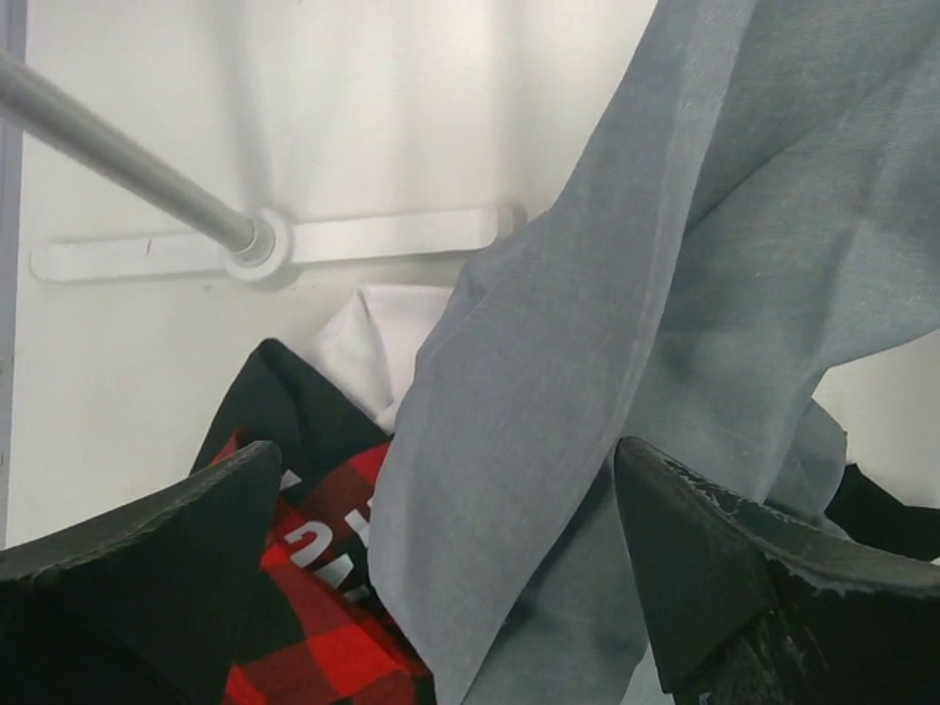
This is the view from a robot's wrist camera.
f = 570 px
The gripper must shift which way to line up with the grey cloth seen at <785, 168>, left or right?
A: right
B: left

A

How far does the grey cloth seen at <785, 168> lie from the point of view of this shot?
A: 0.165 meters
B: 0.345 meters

A

